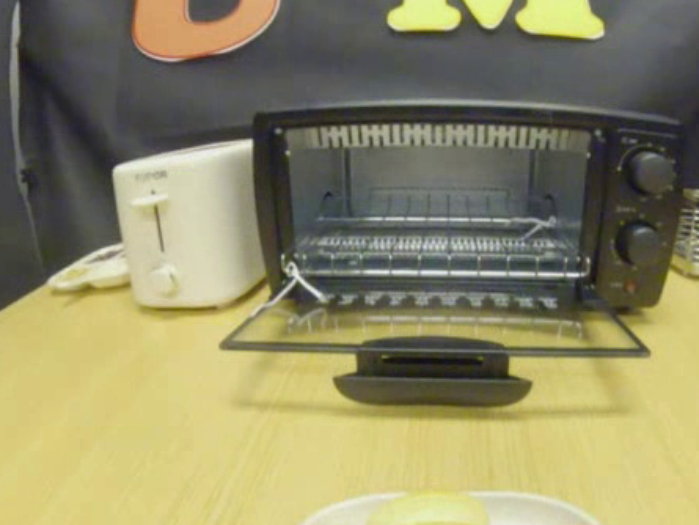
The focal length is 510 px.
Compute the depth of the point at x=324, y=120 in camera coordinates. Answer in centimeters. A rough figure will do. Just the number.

37

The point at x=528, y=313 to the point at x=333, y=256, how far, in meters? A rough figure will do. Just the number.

0.18

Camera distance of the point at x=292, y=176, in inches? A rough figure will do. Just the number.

16

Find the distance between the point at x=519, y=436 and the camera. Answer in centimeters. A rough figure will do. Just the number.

25

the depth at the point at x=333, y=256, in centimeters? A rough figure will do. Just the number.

46

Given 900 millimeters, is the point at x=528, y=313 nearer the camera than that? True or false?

true

